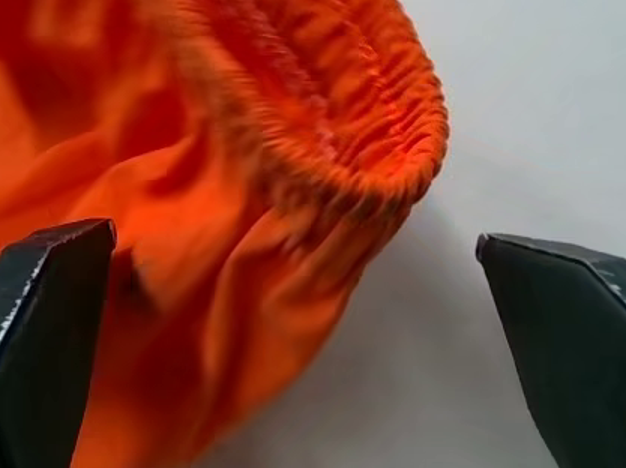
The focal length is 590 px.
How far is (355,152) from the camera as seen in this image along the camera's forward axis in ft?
0.303

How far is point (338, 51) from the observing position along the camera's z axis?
10.2 centimetres

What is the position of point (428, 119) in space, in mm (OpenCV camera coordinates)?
(17, -18, 92)

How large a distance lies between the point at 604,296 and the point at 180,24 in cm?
6.6

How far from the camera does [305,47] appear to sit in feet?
0.344

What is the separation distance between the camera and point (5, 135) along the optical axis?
166mm

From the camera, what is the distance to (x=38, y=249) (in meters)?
0.072

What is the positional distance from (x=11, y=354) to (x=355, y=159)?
5.5 centimetres

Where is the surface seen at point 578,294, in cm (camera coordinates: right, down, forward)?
(3.4, 0.8, 8.0)

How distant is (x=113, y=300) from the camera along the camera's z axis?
0.098 meters

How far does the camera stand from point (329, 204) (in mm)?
81

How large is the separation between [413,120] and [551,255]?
2.8 centimetres

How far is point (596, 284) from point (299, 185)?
0.038 m

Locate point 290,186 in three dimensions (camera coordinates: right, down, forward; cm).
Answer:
(-0.3, -0.6, 8.1)

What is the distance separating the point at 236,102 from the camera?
3.18 inches

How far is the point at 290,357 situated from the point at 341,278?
0.052 feet

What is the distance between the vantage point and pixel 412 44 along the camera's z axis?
97 mm

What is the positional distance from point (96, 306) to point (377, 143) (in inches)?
1.92
